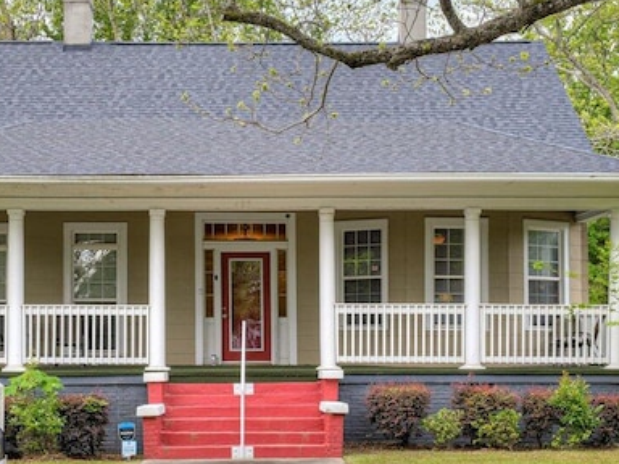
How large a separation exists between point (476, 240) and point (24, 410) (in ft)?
20.7

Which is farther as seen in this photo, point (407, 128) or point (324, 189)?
point (407, 128)

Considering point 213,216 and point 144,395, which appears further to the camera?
point 213,216

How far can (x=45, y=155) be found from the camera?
14.8 metres

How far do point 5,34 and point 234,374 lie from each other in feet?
70.3

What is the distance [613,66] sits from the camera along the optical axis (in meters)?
31.5

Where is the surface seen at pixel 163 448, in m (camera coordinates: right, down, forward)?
(-1.82, 2.70, 13.36)

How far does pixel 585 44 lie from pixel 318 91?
14.7m

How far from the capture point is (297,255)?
16835 mm

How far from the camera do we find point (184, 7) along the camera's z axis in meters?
10.0

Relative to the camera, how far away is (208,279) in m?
16.8

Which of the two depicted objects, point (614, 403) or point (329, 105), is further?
point (329, 105)

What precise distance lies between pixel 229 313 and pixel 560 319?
4943 mm

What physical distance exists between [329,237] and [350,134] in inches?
96.6

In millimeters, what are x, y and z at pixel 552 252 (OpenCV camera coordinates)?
(3755, 315, 17069)

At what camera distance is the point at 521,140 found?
16136 millimetres

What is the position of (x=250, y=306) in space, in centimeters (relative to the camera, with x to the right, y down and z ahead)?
(-92, 117, 1689)

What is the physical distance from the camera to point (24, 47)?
19253mm

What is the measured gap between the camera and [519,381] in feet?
48.2

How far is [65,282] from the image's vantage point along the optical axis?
16.4 metres

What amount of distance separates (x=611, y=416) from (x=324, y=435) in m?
3.74
